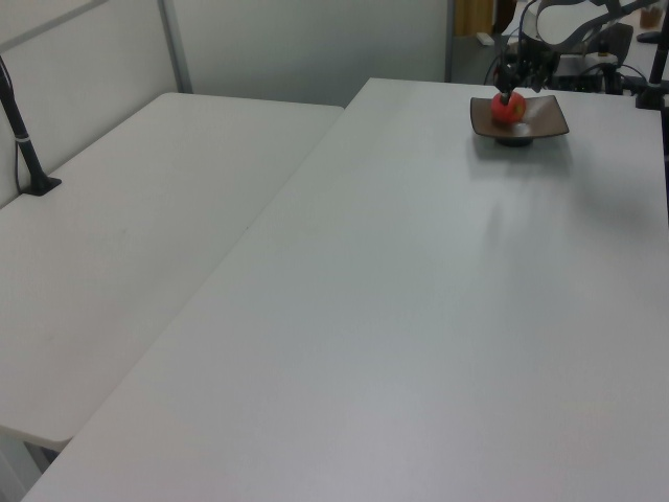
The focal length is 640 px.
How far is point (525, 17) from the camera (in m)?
1.249
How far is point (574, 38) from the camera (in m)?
1.094
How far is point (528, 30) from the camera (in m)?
1.253
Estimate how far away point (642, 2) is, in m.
0.988
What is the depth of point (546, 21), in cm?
110.5
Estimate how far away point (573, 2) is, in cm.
106.4
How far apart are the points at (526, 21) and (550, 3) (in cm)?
15.3
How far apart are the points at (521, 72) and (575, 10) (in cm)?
27.1
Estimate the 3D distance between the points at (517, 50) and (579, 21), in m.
0.250
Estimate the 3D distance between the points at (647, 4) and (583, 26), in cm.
10.7
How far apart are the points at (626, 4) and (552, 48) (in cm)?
15.2
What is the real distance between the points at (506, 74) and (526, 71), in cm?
4.8
